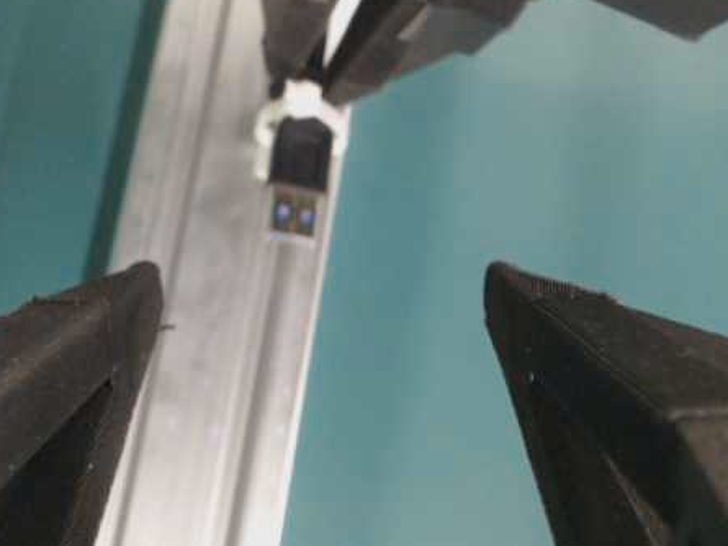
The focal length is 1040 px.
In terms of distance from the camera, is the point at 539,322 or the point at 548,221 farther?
the point at 548,221

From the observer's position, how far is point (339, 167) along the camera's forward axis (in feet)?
1.085

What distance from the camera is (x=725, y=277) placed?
13.74 inches

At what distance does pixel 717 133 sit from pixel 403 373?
0.140m

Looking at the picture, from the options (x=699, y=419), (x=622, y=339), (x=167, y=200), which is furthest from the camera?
(x=167, y=200)

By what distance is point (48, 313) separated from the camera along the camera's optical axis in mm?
119

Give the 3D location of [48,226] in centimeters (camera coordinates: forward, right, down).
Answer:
(31.0, -9.4, -1.4)

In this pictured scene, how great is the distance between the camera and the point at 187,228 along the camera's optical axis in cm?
29.7

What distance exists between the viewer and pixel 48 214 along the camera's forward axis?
311 millimetres

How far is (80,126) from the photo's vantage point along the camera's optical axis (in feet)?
1.046

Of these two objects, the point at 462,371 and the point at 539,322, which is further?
the point at 462,371

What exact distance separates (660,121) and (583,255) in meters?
0.057

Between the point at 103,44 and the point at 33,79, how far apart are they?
24 millimetres

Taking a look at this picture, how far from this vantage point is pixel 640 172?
13.85 inches

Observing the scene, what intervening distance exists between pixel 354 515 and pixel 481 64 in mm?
153

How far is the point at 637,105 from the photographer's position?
35.7 cm

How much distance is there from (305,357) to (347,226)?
0.157ft

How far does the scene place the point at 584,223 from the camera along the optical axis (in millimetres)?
345

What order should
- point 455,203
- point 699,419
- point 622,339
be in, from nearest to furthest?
1. point 699,419
2. point 622,339
3. point 455,203

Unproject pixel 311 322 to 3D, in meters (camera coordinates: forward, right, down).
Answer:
(0.307, -0.015, 0.015)

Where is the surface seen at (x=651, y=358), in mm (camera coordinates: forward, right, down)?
(99, 27, 8)

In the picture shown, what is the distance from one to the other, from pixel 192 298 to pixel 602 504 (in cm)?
19.1

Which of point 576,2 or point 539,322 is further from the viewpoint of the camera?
point 576,2
